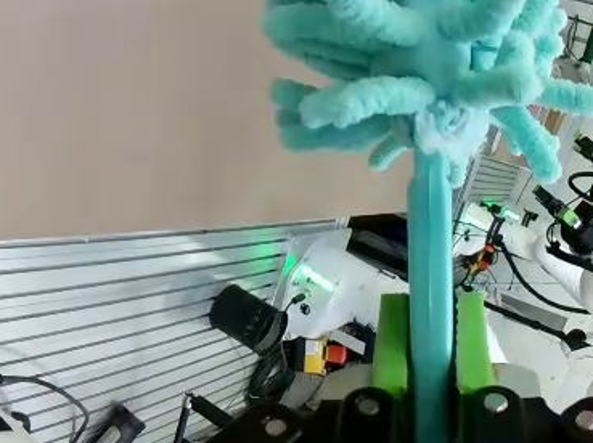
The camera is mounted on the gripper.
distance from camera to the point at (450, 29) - 0.121 m.
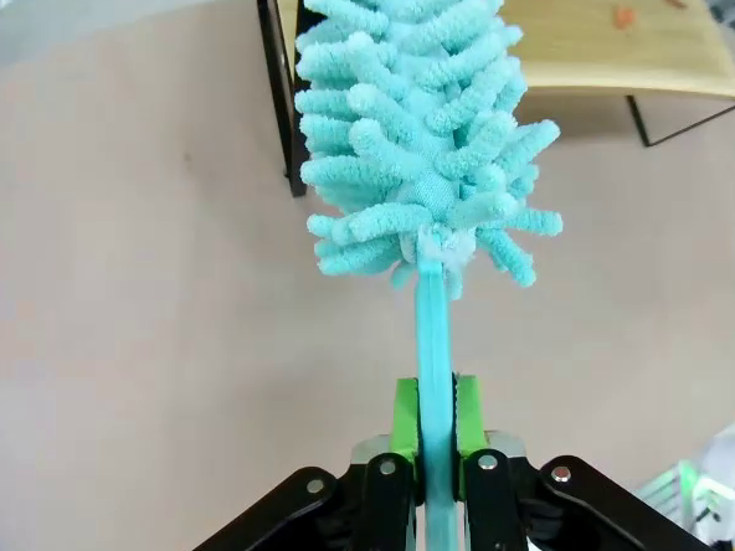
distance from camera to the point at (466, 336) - 0.384 m.
